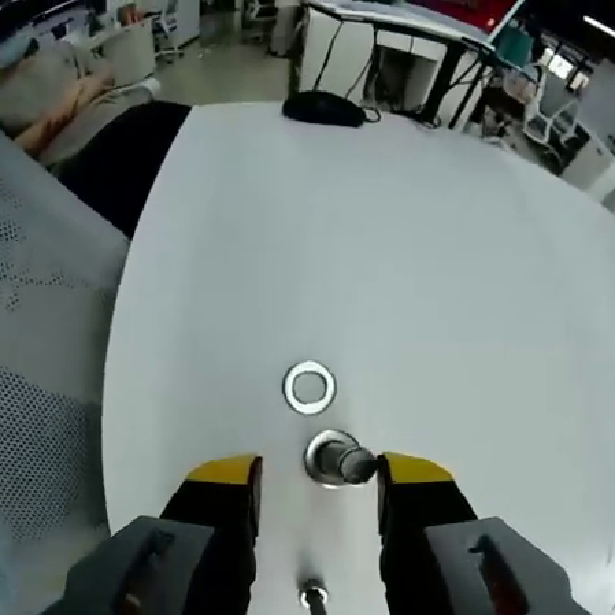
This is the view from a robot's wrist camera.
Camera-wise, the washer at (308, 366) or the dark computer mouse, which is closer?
washer

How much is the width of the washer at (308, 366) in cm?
3.4

